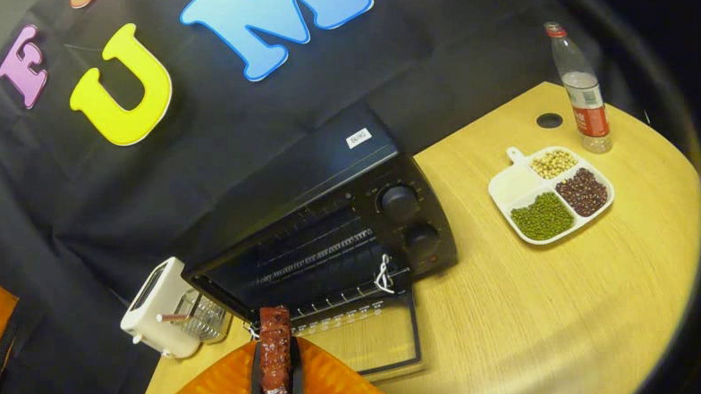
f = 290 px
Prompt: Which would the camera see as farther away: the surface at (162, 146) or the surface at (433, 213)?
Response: the surface at (162, 146)

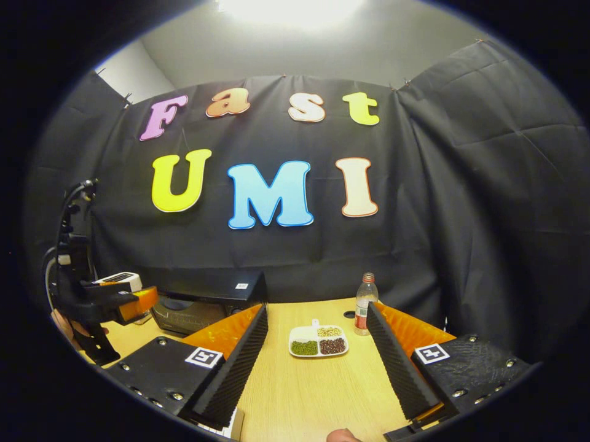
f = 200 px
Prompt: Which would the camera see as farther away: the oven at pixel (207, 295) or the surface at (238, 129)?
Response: the surface at (238, 129)

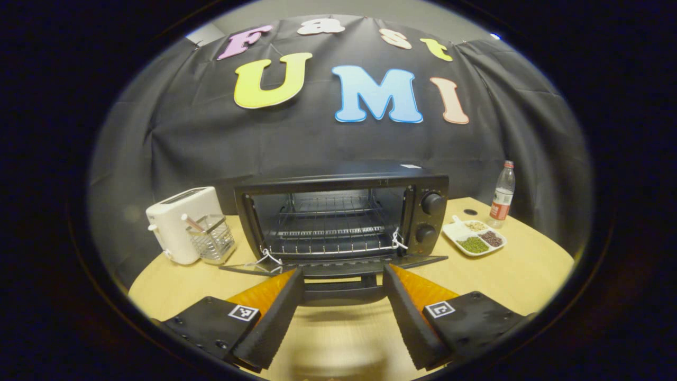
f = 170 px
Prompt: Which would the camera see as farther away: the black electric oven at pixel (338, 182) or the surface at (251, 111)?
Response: the surface at (251, 111)

